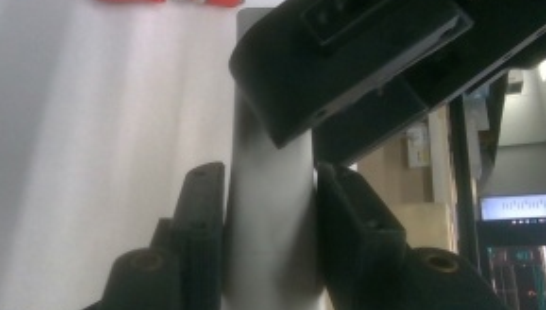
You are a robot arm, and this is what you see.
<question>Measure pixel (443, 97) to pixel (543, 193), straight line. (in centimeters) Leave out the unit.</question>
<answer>372.9</answer>
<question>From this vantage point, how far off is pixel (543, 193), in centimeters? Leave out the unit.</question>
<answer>328.4</answer>
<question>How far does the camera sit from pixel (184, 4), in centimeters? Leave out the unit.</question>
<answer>21.7</answer>
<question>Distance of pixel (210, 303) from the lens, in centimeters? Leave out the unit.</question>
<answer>6.7</answer>
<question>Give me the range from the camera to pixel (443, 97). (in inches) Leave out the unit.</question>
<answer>5.4</answer>
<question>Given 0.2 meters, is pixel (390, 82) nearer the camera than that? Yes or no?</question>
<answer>yes</answer>
